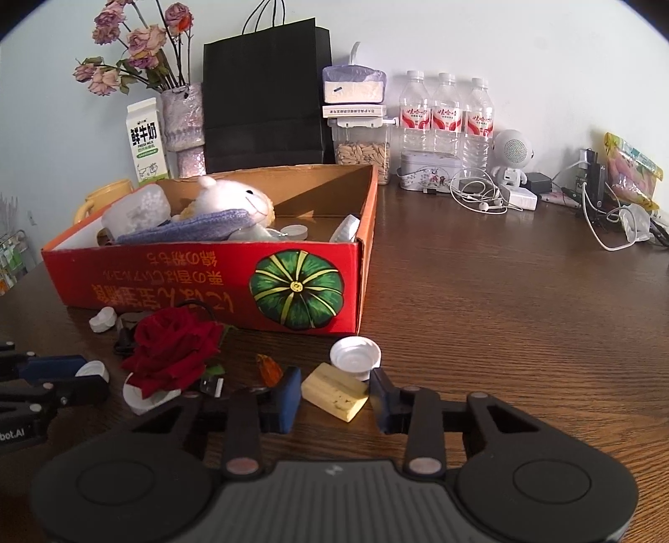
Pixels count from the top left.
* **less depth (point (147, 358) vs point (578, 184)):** point (147, 358)
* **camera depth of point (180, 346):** 5.5 inches
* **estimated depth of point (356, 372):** 6.8 inches
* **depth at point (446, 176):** 18.8 inches
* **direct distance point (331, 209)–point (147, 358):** 11.8 inches
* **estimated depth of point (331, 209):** 15.1 inches
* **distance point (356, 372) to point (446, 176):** 17.1 inches
